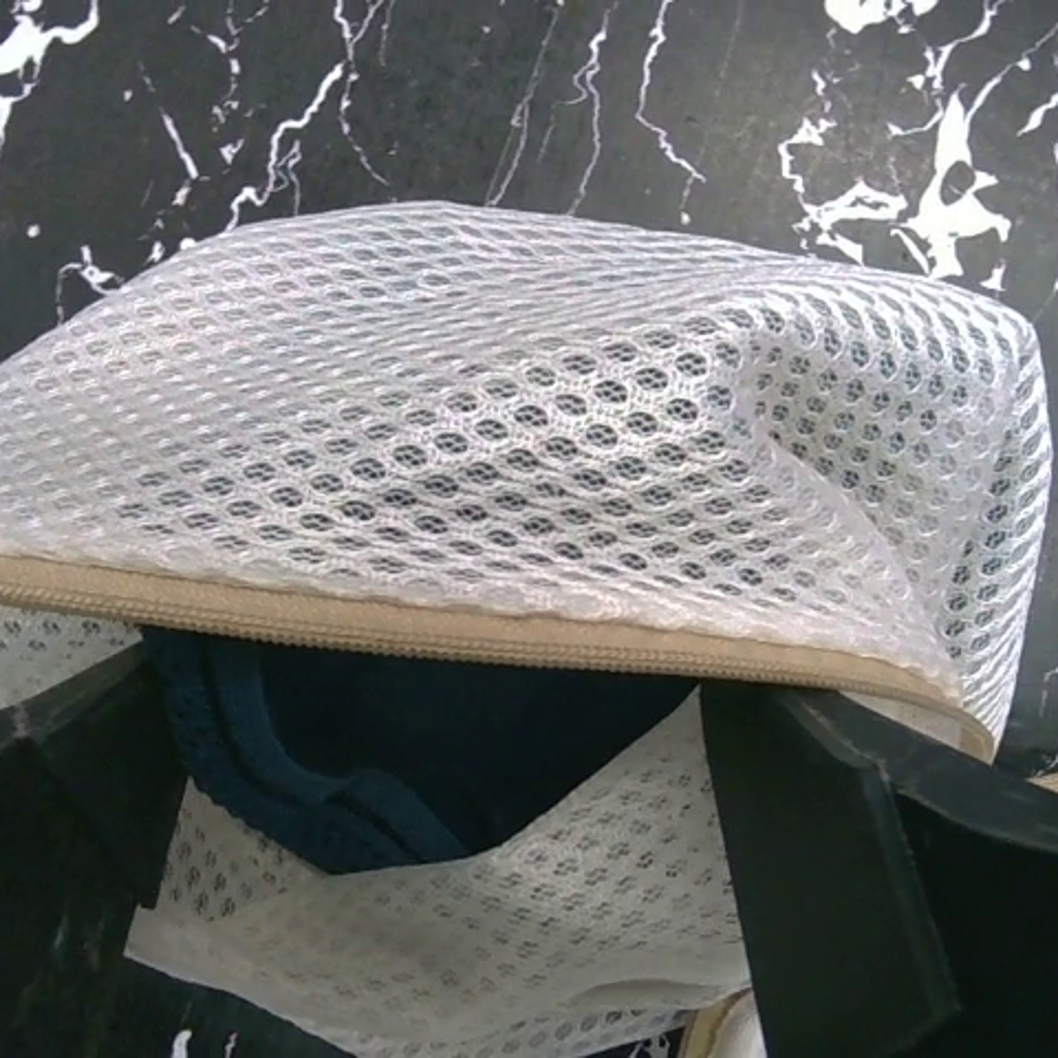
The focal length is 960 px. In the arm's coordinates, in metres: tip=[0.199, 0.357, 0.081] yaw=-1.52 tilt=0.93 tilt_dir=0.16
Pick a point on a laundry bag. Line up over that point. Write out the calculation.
Laundry bag: pixel (428, 430)
Going straight down, the gripper lands at: (447, 651)
Error right in the picture ≈ 0.006 m
Error up in the picture ≈ 0.027 m
Picture right, in the arm's axes = (cos(yaw), sin(yaw)) = (cos(-1.52), sin(-1.52)) = (0.051, -0.999)
Picture up, in the arm's axes = (-sin(yaw), cos(yaw)) = (0.999, 0.051)
Move = error right × picture right + error up × picture up = 0.006 × (0.051, -0.999) + 0.027 × (0.999, 0.051) = (0.027, -0.005) m
Goal = tip + move = (0.199, 0.357) + (0.027, -0.005) = (0.226, 0.352) m
Distance to move = √(0.027² + (-0.005)²) = 0.027 m
Lined up to begin with (within 0.02 m)? 0.027 ≥ 0.02, so no
